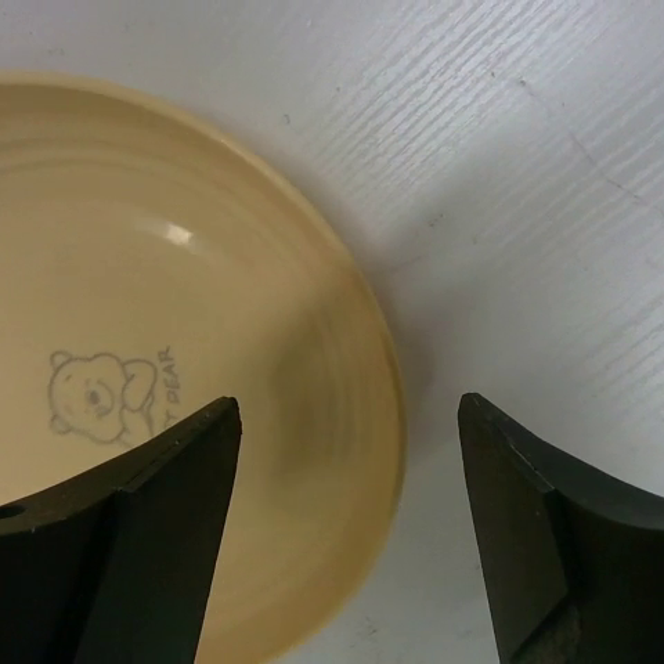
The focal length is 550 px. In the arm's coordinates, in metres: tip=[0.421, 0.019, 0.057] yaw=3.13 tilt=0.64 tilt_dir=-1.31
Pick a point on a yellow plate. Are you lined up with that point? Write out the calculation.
Yellow plate: pixel (126, 273)
Where the gripper would land, going straight down: (366, 378)
Error right in the image: about -0.074 m
Error up in the image: about 0.033 m
Image right, in the arm's axes = (cos(yaw), sin(yaw)) = (cos(3.13), sin(3.13)) = (-1.000, 0.012)
Image up, in the arm's axes = (-sin(yaw), cos(yaw)) = (-0.012, -1.000)
Move = error right * image right + error up * image up = -0.074 * (-1.000, 0.012) + 0.033 * (-0.012, -1.000) = (0.074, -0.034) m
Goal = tip + move = (0.421, 0.019) + (0.074, -0.034) = (0.495, -0.015) m
Length of the move = sqrt(0.074^2 + (-0.034)^2) = 0.081 m
Lined up (within 0.02 m)? 0.081 >= 0.02, so no
